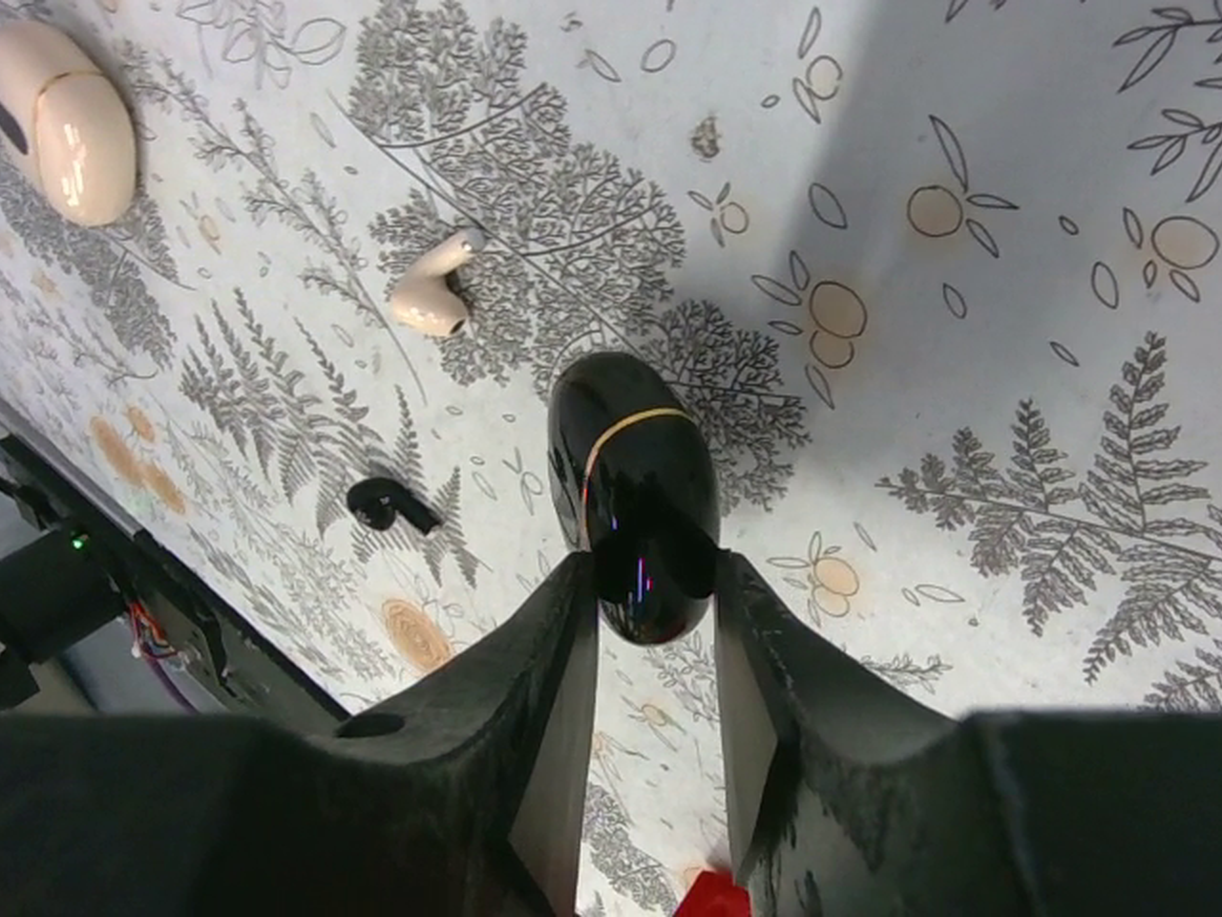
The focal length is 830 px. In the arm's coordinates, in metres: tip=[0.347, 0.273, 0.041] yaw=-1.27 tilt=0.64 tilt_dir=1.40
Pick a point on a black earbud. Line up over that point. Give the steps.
Black earbud: pixel (380, 497)
Going straight down, the gripper lands at: (656, 569)
Gap right in the picture ≈ -0.124 m
Gap up in the picture ≈ -0.053 m, ignoring height (the point only appears above the landing spot because of the viewpoint)
Picture right, in the arm's axes = (cos(yaw), sin(yaw)) = (cos(-1.27), sin(-1.27)) = (0.296, -0.955)
Picture up, in the arm's axes = (-sin(yaw), cos(yaw)) = (0.955, 0.296)
Move = gap right * picture right + gap up * picture up = -0.124 * (0.296, -0.955) + (-0.053) * (0.955, 0.296) = (-0.087, 0.103) m
Target = tip + move = (0.347, 0.273) + (-0.087, 0.103) = (0.260, 0.376) m
Distance to move = sqrt((-0.087)^2 + 0.103^2) = 0.135 m
Lined up already (within 0.02 m)? 0.135 >= 0.02, so no
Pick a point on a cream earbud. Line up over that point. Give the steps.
Cream earbud: pixel (424, 306)
Going straight down, the gripper lands at: (656, 569)
Gap right in the picture ≈ -0.082 m
Gap up in the picture ≈ 0.022 m
Picture right, in the arm's axes = (cos(yaw), sin(yaw)) = (cos(-1.27), sin(-1.27)) = (0.296, -0.955)
Picture up, in the arm's axes = (-sin(yaw), cos(yaw)) = (0.955, 0.296)
Move = gap right * picture right + gap up * picture up = -0.082 * (0.296, -0.955) + 0.022 * (0.955, 0.296) = (-0.003, 0.085) m
Target = tip + move = (0.347, 0.273) + (-0.003, 0.085) = (0.344, 0.358) m
Distance to move = sqrt((-0.003)^2 + 0.085^2) = 0.085 m
Lined up already (within 0.02 m)? 0.085 >= 0.02, so no
